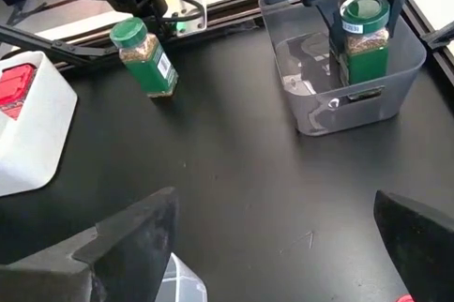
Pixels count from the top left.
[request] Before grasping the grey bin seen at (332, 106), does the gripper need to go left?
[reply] no
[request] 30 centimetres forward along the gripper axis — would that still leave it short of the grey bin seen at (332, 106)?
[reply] no
